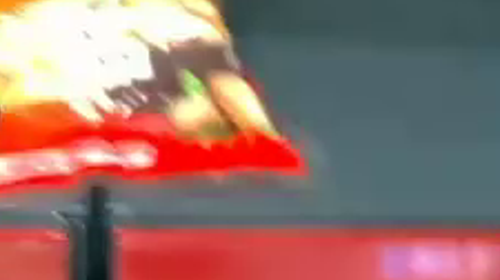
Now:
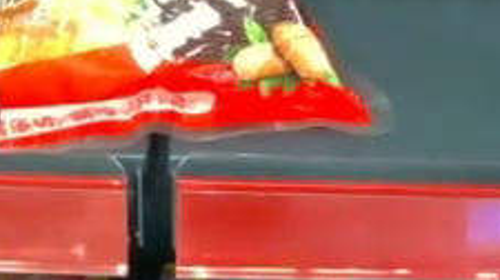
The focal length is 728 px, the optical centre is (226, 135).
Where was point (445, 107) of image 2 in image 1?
[372, 153]
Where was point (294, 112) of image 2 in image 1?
[232, 164]
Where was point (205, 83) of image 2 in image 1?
[146, 135]
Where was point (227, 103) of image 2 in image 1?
[168, 155]
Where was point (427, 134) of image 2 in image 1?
[357, 180]
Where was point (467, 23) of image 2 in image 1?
[390, 69]
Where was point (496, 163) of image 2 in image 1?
[421, 207]
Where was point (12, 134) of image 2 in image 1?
out of view
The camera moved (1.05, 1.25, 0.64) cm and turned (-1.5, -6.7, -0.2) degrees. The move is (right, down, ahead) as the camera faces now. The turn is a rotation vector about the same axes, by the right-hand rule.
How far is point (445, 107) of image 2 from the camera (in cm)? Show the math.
In image 1: (372, 153)
Lens distortion: small
Without the rotation = (372, 153) rotated by (1.5, 6.7, 0.2) degrees = (463, 135)
Disparity in y = 135 - 107 = 28 px
Pixels from centre = 135 - 135 = 0 px
Depth = (focal length · move down - pixels from centre · move ahead) / disparity = (728 · 1.25 - 0 · 0.64) / 28 = (910 - 0) / 28 = 910 / 28 = 32.5 cm
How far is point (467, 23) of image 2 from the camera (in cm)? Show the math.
In image 1: (390, 69)
Lens distortion: small
Without the rotation = (390, 69) rotated by (1.5, 6.7, 0.2) degrees = (483, 48)
Disparity in y = 48 - 23 = 25 px
Pixels from centre = 48 - 135 = -87 px
Depth = (focal length · move down - pixels from centre · move ahead) / disparity = (728 · 1.25 - (-87) · 0.64) / 25 = (910 - (-55.68)) / 25 = 965.68 / 25 = 38.6 cm
